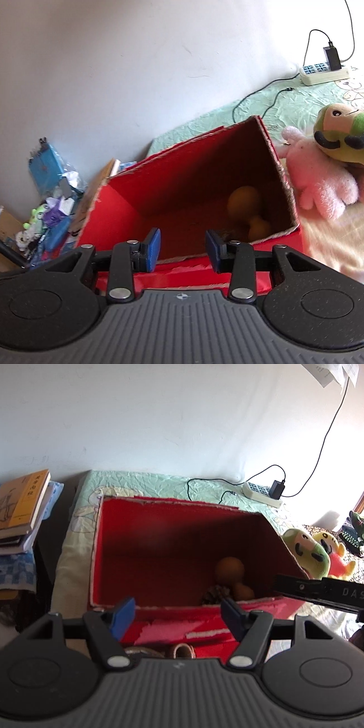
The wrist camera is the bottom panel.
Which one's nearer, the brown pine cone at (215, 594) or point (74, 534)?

brown pine cone at (215, 594)

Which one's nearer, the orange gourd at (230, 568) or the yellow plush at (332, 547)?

orange gourd

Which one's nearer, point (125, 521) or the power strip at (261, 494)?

point (125, 521)

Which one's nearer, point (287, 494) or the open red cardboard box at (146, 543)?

open red cardboard box at (146, 543)

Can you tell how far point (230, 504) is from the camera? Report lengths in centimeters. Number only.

67.3

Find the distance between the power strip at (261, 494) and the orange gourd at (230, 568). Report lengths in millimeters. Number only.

490

